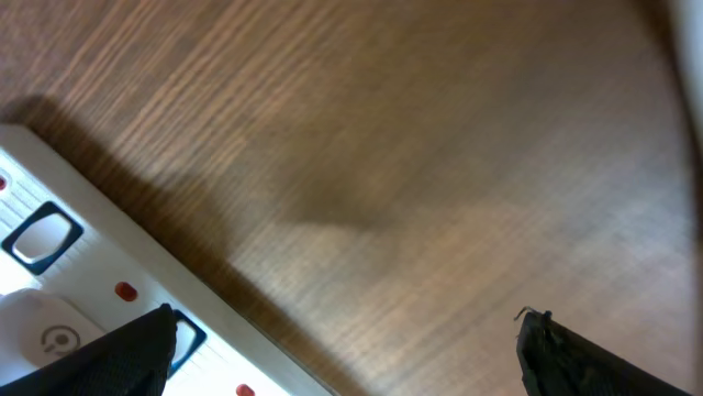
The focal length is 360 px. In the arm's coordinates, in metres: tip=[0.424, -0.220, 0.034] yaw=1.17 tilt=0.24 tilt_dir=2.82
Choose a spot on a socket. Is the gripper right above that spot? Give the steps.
Socket: pixel (44, 238)
Spot straight below the gripper: (350, 267)
Error right in the picture ≈ -0.099 m
Error up in the picture ≈ 0.017 m
Picture right, in the arm's axes = (cos(yaw), sin(yaw)) = (cos(1.17), sin(1.17)) = (0.390, 0.921)
Picture up, in the arm's axes = (-sin(yaw), cos(yaw)) = (-0.921, 0.390)
Move = error right × picture right + error up × picture up = -0.099 × (0.390, 0.921) + 0.017 × (-0.921, 0.390) = (-0.054, -0.085) m
Target = tip + move = (0.424, -0.220) + (-0.054, -0.085) = (0.370, -0.305) m
Distance to move = √((-0.054)² + (-0.085)²) = 0.101 m
Lined up (within 0.02 m)? 0.101 ≥ 0.02, so no
